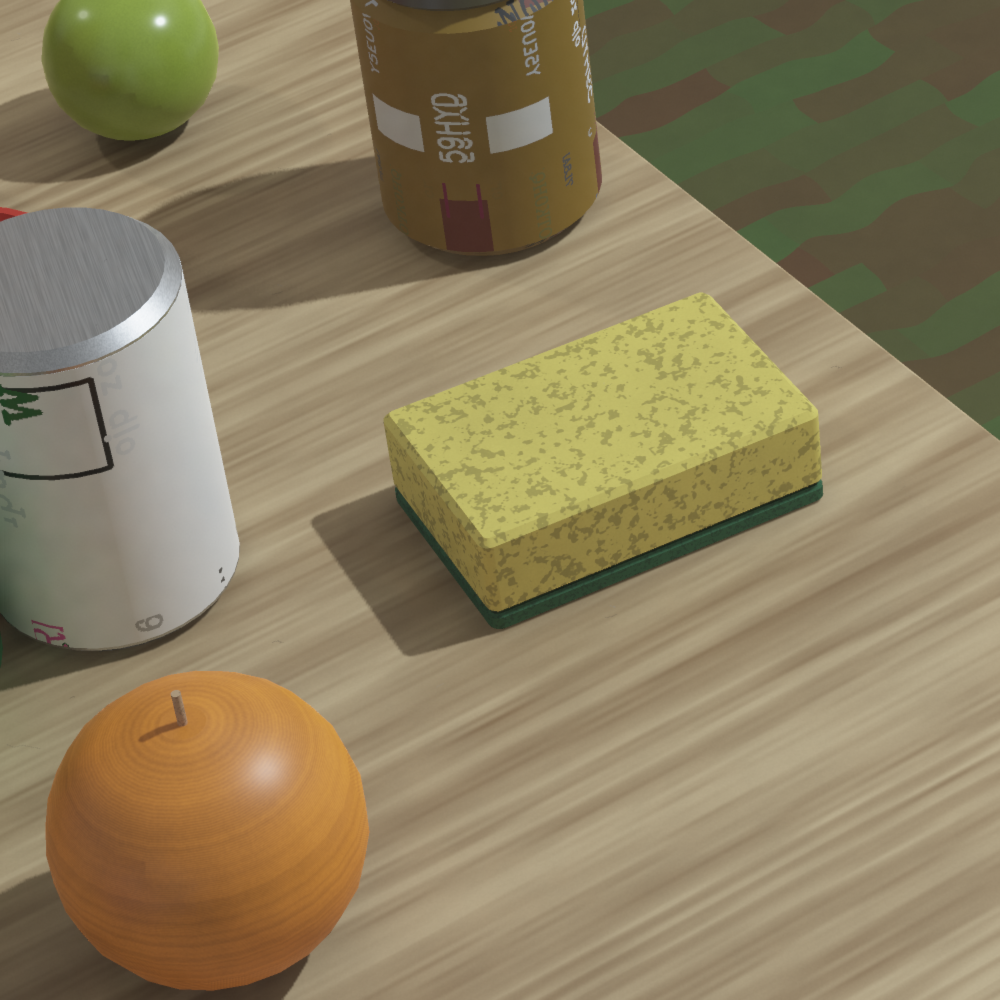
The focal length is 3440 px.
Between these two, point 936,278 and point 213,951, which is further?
point 936,278

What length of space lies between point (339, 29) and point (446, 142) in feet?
0.537

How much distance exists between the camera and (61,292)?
3.090 ft

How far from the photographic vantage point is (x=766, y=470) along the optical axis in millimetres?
992

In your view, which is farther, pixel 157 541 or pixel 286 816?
pixel 157 541

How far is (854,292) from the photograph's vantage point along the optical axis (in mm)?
2564

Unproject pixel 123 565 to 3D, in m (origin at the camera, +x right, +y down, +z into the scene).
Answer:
(-0.106, 0.018, 0.969)

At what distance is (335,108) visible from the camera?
119.5cm

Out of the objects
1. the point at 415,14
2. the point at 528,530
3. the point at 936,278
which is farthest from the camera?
the point at 936,278

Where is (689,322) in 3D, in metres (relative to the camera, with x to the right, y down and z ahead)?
(0.056, -0.053, 1.026)

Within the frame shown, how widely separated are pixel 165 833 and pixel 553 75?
336mm

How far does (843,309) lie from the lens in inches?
100.38

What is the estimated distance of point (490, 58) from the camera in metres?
1.064

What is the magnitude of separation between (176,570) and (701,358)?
167mm

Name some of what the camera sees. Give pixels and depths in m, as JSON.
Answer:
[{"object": "can", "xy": [104, 437], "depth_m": 0.940}]

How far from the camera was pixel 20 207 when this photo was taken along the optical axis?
117.0 centimetres

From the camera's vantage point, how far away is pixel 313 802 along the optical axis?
853 millimetres

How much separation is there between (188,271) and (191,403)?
178mm
